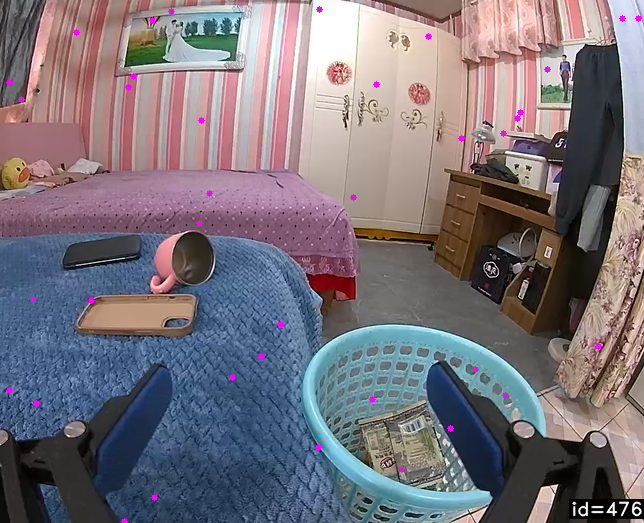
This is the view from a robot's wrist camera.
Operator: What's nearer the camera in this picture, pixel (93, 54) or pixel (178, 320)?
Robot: pixel (178, 320)
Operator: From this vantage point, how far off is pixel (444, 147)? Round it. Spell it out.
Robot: two hundred sixty-three centimetres
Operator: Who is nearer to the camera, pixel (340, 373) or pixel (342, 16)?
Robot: pixel (340, 373)
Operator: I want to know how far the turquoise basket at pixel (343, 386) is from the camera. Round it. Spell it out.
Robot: thirty-five centimetres
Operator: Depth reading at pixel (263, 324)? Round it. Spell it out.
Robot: thirty-four centimetres
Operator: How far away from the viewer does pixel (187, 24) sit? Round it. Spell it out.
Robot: two hundred twenty-one centimetres
